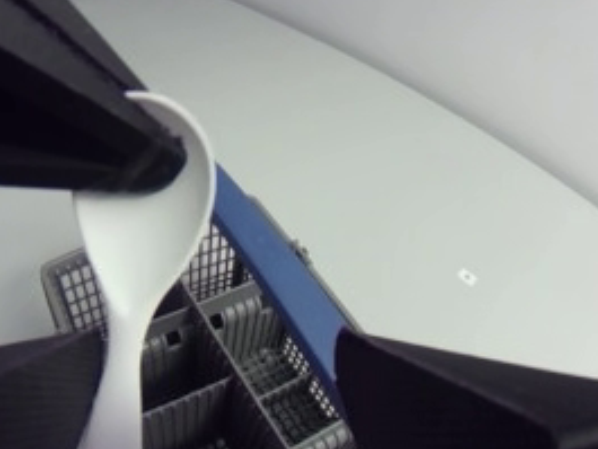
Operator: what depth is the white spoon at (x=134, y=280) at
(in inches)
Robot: About 3.7in.
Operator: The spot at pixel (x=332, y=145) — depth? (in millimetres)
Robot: About 600mm.
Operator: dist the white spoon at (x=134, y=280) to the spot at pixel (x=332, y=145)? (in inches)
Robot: About 20.5in.
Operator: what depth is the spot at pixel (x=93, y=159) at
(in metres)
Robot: About 0.081m.
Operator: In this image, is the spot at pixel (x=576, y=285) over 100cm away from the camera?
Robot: No.
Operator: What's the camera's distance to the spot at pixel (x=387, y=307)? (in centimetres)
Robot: About 44.9cm.
